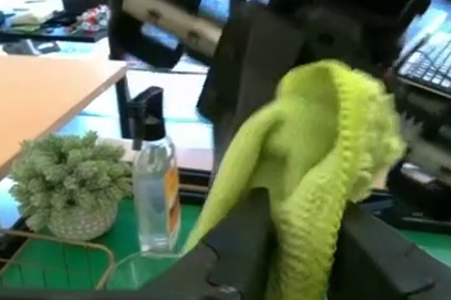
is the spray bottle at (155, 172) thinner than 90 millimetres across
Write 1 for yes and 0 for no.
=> 1
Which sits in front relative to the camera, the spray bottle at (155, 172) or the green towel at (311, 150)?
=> the green towel
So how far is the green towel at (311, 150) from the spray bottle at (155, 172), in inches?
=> 16 inches
